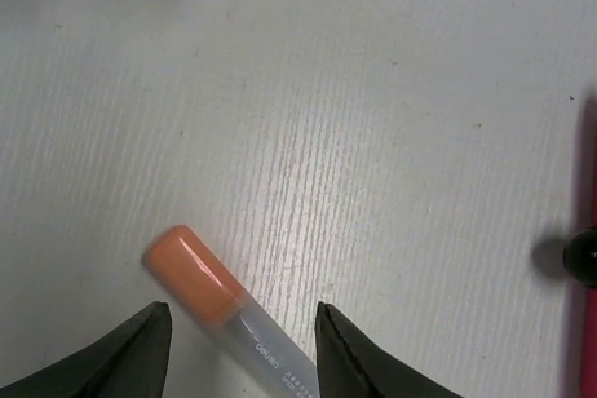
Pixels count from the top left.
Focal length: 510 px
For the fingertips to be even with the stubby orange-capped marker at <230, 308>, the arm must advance 4.2 centimeters.
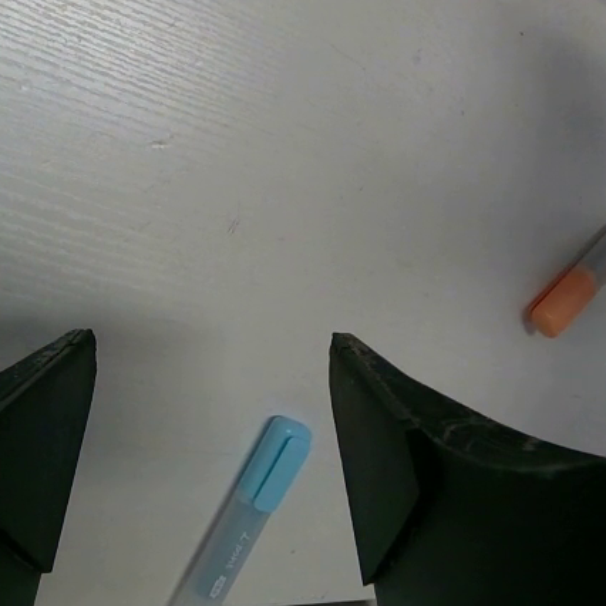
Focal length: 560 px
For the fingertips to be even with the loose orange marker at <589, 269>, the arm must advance 14.5 centimeters.
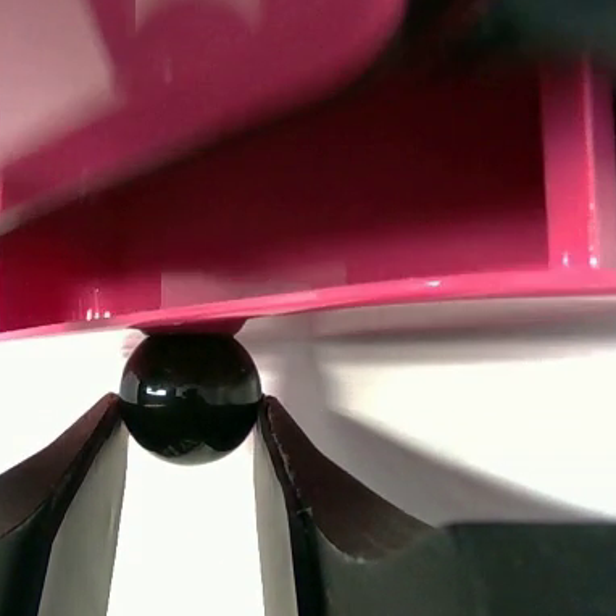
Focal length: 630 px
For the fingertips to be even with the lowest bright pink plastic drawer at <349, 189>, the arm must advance 2.7 centimeters.
